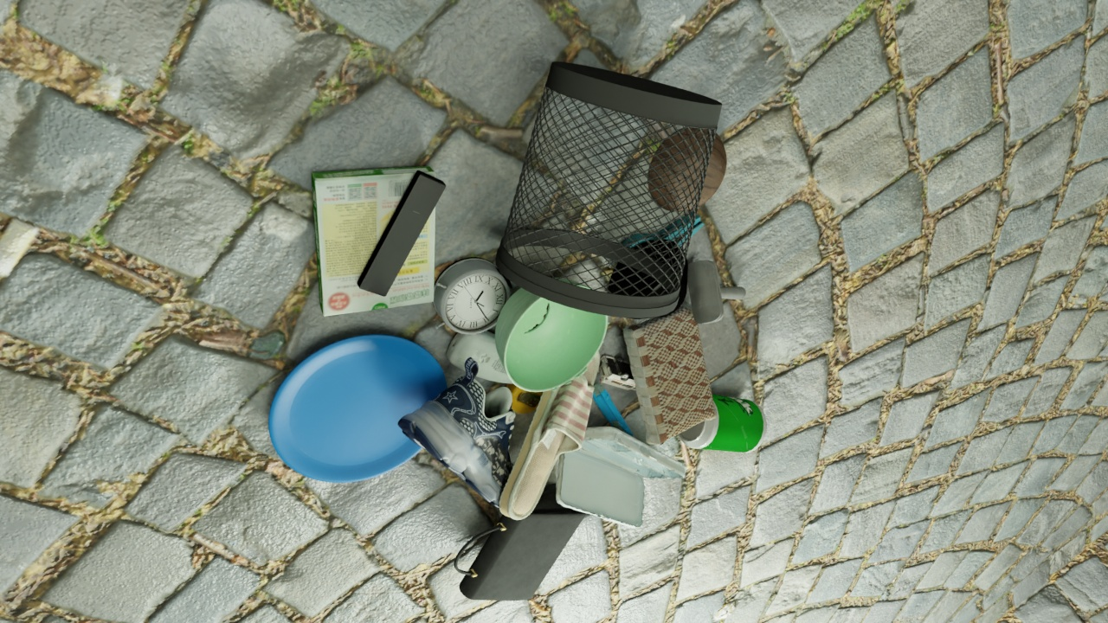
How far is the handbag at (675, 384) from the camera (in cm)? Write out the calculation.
Opposite edges: (658, 318), (683, 433)
Real size across the view ≈ 17.1 cm
Size in pixels = √((683 - 658)² + (433 - 318)²) = 118 px
Focal length ≈ 790 px
Depth = focal length · real size / size in pixels = 790 · 17.1 / 118 = 114.5 cm
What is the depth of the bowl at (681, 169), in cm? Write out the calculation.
Opposite edges: (685, 128), (685, 210)
Real size across the view ≈ 10.7 cm
Size in pixels = 210 - 128 = 82 px
Depth = focal length · real size / size in pixels = 790 · 10.7 / 82 = 103.1 cm
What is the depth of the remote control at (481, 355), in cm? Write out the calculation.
Opposite edges: (447, 358), (510, 379)
Real size across the view ≈ 8.8 cm
Size in pixels = √((510 - 447)² + (379 - 358)²) = 66 px
Depth = focal length · real size / size in pixels = 790 · 8.8 / 66 = 105.3 cm
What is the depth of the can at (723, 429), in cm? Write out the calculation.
Opposite edges: (679, 434), (760, 440)
Real size across the view ≈ 13.0 cm
Size in pixels = √((760 - 679)² + (440 - 434)²) = 81 px
Depth = focal length · real size / size in pixels = 790 · 13.0 / 81 = 126.8 cm
